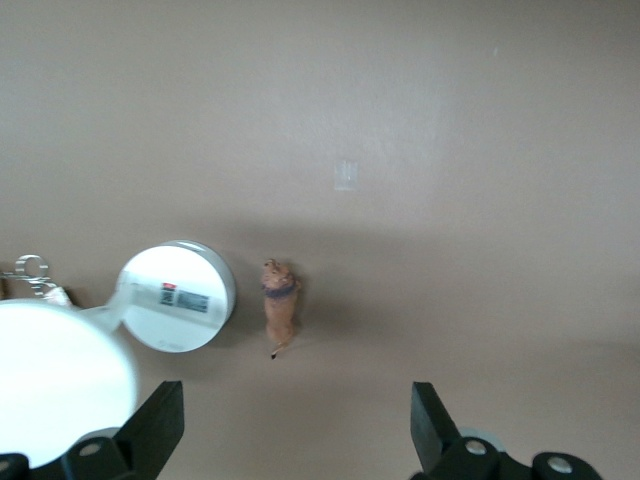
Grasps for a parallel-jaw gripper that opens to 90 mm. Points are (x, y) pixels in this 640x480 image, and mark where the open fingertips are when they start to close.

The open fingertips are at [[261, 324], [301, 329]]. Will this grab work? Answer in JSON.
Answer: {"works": true}

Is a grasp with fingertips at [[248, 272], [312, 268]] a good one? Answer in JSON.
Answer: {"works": true}

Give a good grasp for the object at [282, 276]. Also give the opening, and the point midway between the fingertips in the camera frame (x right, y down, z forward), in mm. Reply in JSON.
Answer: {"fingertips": [[261, 310], [299, 313]], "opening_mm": 40, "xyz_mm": [-44, 71, 405]}

